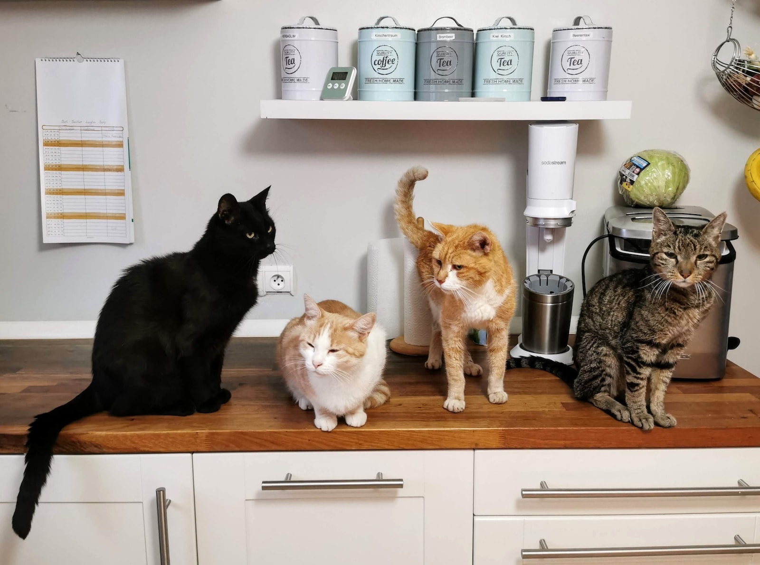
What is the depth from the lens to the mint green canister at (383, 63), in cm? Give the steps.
Edges: (386, 16), (386, 101)
Real size across the view ≈ 20.0 cm
Size in pixels = 101 - 16 = 85 px
Focal length ≈ 640 px
Distance = focal length × real size / size in pixels = 640 × 20.0 / 85 = 150.6 cm
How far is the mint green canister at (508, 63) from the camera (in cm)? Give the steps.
Edges: (505, 16), (505, 100)
Real size across the view ≈ 20.0 cm
Size in pixels = 100 - 16 = 84 px
Distance = focal length × real size / size in pixels = 640 × 20.0 / 84 = 152.4 cm
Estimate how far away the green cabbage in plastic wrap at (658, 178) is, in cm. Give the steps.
Edges: (618, 178), (689, 178)
Real size across the view ≈ 17.5 cm
Size in pixels = 689 - 618 = 71 px
Distance = focal length × real size / size in pixels = 640 × 17.5 / 71 = 157.7 cm
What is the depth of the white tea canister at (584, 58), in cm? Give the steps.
Edges: (579, 16), (579, 101)
Real size across the view ≈ 19.9 cm
Size in pixels = 101 - 16 = 85 px
Distance = focal length × real size / size in pixels = 640 × 19.9 / 85 = 149.8 cm
